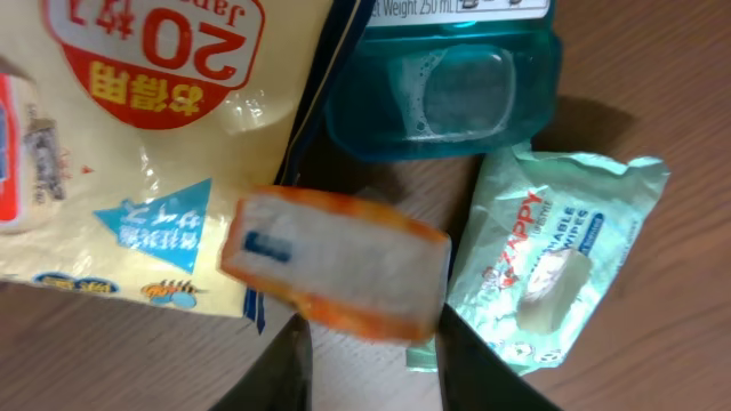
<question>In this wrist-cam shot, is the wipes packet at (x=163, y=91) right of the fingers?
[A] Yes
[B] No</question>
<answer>B</answer>
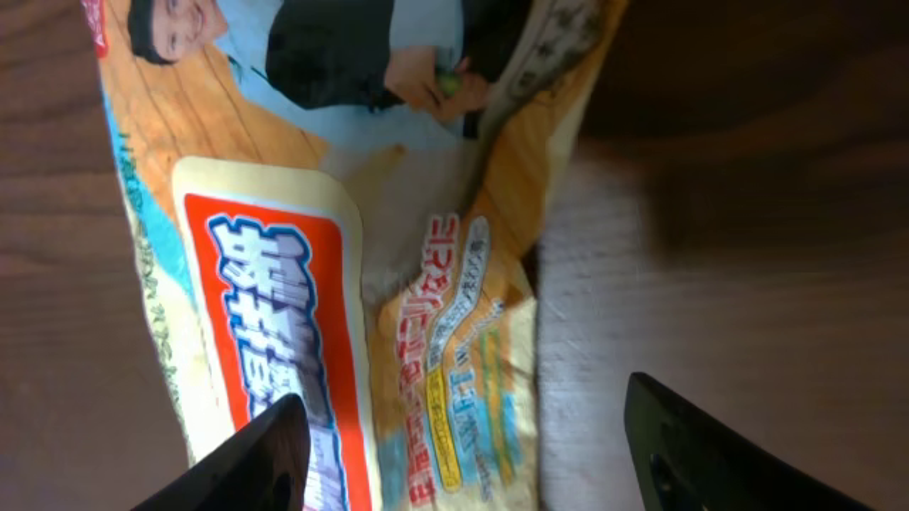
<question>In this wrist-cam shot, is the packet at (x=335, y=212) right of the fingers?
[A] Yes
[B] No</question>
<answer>B</answer>
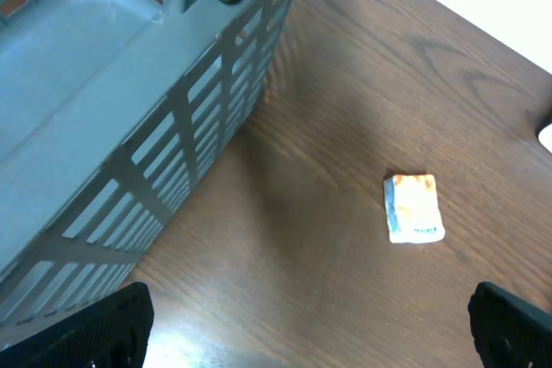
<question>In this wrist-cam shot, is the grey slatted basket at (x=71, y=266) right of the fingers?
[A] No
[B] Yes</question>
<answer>A</answer>
